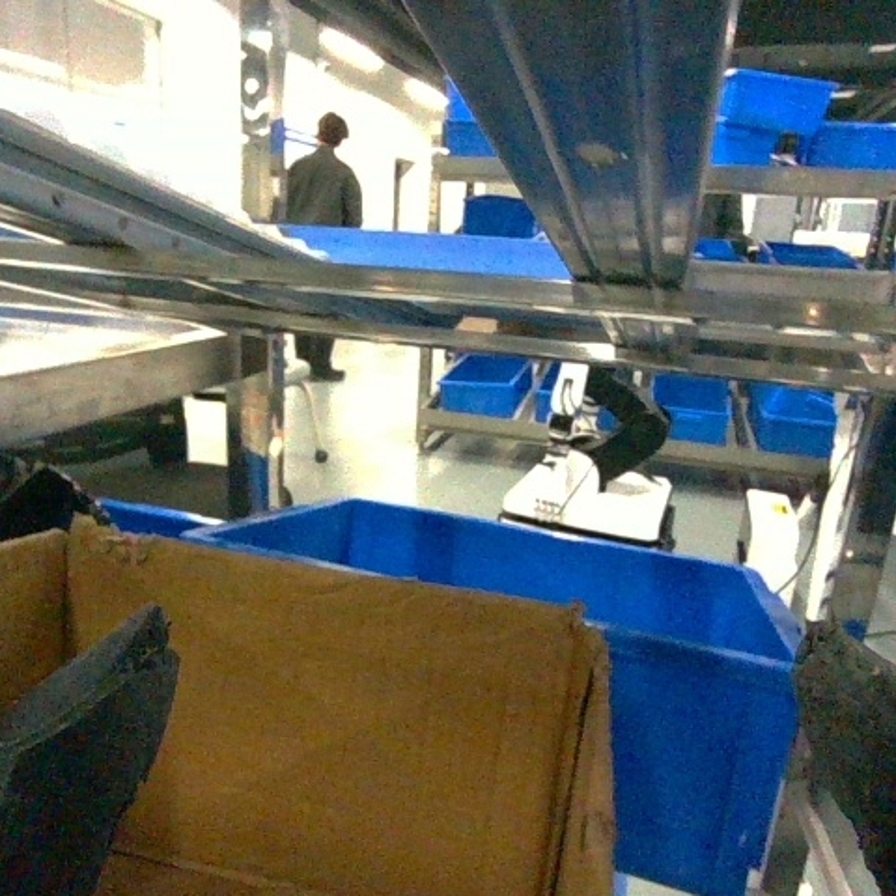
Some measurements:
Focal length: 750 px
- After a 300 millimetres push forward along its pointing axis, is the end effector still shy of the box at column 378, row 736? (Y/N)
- N
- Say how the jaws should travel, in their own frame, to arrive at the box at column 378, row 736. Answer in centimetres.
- 3.2 centimetres to the left, 26.5 centimetres down, 20.2 centimetres forward
